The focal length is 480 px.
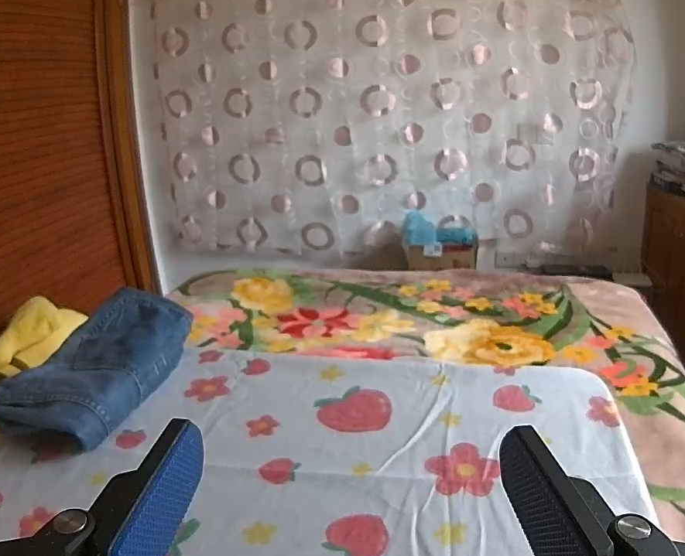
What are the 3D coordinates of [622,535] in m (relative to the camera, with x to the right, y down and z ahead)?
(0.049, 0.044, 0.064)

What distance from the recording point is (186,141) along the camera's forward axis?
7.262 feet

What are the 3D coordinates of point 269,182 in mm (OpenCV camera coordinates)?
(-346, -454, 2226)

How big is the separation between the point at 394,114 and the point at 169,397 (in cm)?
180.2

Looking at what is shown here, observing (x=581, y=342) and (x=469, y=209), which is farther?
(x=469, y=209)

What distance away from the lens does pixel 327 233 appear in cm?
227.3

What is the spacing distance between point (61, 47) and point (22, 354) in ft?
2.744

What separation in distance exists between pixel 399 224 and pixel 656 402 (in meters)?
1.532

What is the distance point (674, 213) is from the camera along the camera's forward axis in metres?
1.661

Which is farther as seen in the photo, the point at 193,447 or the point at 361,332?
the point at 361,332

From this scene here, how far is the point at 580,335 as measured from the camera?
44.09 inches

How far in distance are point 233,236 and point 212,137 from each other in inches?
20.05

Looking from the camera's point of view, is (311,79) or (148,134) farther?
(148,134)

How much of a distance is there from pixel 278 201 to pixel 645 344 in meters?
1.714

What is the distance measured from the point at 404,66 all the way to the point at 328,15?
418 millimetres

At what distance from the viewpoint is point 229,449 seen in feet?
1.357

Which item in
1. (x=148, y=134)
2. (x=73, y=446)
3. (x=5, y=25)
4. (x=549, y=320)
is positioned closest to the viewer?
(x=73, y=446)

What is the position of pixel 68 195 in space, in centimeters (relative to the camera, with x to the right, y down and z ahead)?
(-73.9, -23.0, 112.4)

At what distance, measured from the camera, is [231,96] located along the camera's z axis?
2.102 metres

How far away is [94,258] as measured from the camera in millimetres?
1242

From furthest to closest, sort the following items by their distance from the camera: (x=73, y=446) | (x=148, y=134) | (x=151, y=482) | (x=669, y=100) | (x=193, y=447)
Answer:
(x=148, y=134) → (x=669, y=100) → (x=73, y=446) → (x=193, y=447) → (x=151, y=482)

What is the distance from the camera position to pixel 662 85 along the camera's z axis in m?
1.735

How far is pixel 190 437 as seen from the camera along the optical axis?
0.328 feet
